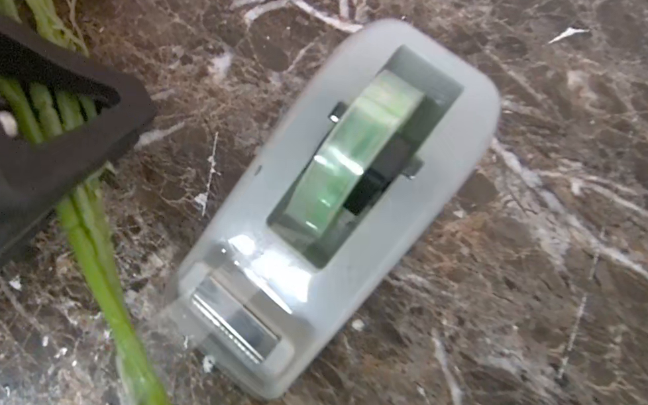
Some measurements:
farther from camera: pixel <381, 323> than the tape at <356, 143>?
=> Yes.
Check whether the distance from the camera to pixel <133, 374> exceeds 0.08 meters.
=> Yes.
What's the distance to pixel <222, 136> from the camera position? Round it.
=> Roughly 18 centimeters.
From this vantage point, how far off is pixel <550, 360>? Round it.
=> Roughly 19 centimeters.
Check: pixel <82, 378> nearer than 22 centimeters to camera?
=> Yes.
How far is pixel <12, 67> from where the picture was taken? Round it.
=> Roughly 11 centimeters.
